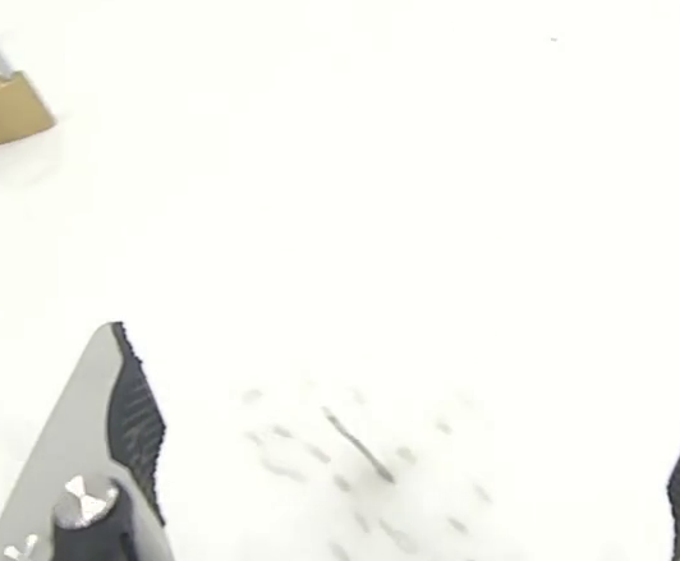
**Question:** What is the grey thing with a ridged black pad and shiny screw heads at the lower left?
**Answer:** A gripper finger

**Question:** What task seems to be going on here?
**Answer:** The task isn't clear, as the gripper is open over a white surface and holds nothing in view.

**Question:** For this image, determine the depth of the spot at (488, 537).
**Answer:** around 19.6 cm

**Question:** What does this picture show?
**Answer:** A gripper with grey and black fingers is over a mostly bare white surface with faint marks and a thin dark streak, and part of a tan object shows at the upper left.

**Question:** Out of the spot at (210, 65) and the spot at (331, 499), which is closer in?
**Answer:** the spot at (331, 499)

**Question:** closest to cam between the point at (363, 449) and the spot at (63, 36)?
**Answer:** the point at (363, 449)

